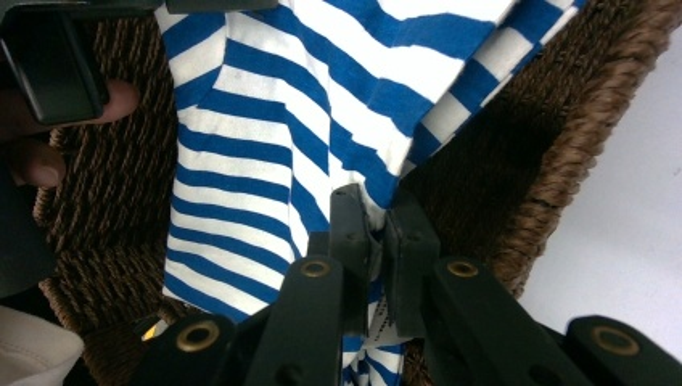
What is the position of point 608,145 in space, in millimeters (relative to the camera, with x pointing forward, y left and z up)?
(166, -128, 22)

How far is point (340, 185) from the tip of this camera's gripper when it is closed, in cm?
1.3

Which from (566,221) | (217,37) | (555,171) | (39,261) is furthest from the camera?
(566,221)

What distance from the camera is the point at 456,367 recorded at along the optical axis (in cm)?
6.7

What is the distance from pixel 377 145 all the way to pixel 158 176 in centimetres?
23.8

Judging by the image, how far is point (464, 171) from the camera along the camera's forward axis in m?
0.196

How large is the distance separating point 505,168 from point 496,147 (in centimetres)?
1.2

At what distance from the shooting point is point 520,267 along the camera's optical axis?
2.69 inches

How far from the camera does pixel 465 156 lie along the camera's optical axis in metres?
0.195

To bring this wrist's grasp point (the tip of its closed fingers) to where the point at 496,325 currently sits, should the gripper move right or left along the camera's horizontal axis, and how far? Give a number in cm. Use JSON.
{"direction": "right", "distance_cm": 1.7}

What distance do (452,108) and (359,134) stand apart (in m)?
0.027

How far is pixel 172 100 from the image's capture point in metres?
0.262

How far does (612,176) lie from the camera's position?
165 mm

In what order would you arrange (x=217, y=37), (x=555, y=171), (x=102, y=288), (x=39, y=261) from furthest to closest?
1. (x=102, y=288)
2. (x=217, y=37)
3. (x=39, y=261)
4. (x=555, y=171)

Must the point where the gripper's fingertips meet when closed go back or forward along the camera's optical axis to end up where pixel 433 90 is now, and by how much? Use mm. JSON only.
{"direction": "back", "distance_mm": 28}

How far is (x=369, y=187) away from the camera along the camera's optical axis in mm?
98

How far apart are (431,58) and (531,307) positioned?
6.13 inches

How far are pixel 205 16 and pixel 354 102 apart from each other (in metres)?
0.083

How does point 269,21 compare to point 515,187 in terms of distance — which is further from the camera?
point 515,187

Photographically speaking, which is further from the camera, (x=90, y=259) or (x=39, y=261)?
(x=90, y=259)

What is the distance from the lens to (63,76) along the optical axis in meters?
0.099

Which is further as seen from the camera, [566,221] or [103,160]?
[103,160]

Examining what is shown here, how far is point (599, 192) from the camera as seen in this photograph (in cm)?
16.7

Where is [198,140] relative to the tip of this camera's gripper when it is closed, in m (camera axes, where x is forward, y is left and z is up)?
(0.051, 0.075, 0.031)

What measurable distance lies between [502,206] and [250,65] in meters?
0.144

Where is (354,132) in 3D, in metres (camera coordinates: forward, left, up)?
(0.104, -0.004, 0.018)

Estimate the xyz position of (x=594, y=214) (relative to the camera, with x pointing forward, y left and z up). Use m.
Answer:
(0.168, -0.123, -0.011)
